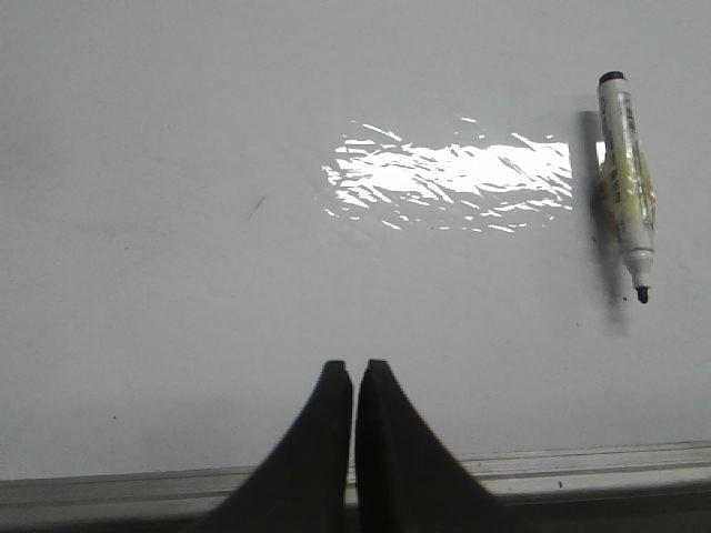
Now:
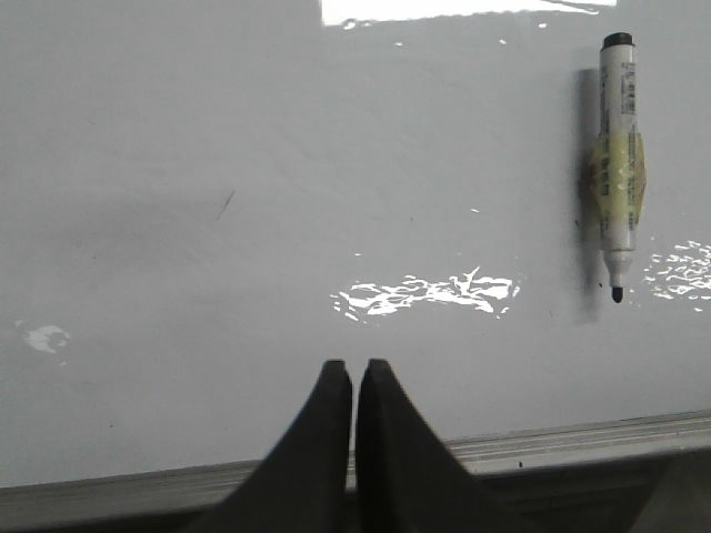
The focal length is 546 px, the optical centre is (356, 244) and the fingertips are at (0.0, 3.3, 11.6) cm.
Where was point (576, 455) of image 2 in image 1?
[621, 478]
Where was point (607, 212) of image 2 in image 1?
[621, 215]
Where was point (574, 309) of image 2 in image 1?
[602, 321]
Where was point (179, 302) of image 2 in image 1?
[202, 294]
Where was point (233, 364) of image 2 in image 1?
[249, 359]
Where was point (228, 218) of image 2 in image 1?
[257, 219]
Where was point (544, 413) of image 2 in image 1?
[581, 429]
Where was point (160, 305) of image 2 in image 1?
[183, 296]
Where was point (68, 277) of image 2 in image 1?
[99, 264]
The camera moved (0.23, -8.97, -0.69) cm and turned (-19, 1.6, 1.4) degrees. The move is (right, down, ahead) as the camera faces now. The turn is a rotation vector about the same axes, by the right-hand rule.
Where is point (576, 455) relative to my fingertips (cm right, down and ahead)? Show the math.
In image 1: (621, 478)
Lens distortion: small
With the camera's turn undone = (621, 478) rotated by (19, -1.6, -1.4) degrees = (586, 277)
Parallax in y = 277 − 455 = -178 px
Pixels from centre = 277 − 244 = 33 px
Depth = (focal length × move down − pixels from centre × move ahead) / parallax = (546 × (-8.97) − 33 × (-0.69)) / (-178) = (-4897.62 − (-22.77)) / (-178) = -4874.85 / (-178) = 27.4 cm
Right of the camera ≈ 10.9 cm
Down from the camera ≈ 10.5 cm
From the fingertips = (right, down, depth) − fingertips = (10.9, 10.5, 27.4) − (0.0, 3.3, 11.6) = (10.9, 7.2, 15.8) cm
Between the fingers? no
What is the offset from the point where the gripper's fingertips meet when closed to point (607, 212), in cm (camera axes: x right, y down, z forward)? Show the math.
In image 1: (621, 215)
Lens distortion: small
With the camera's turn undone = (621, 215) rotated by (19, -1.6, -1.4) degrees = (619, 18)
Parallax in y = 18 − 212 = -194 px
Pixels from centre = 18 − 244 = -226 px
Depth = (focal length × move down − pixels from centre × move ahead) / parallax = (546 × (-8.97) − (-226) × (-0.69)) / (-194) = (-4897.62 − 155.94) / (-194) = -5053.56 / (-194) = 26.0 cm
Right of the camera ≈ 11.8 cm
Down from the camera ≈ -1.5 cm
From the fingertips = (right, down, depth) − fingertips = (11.8, -1.5, 26.0) − (0.0, 3.3, 11.6) = (11.8, -4.8, 14.4) cm
Between the fingers? no
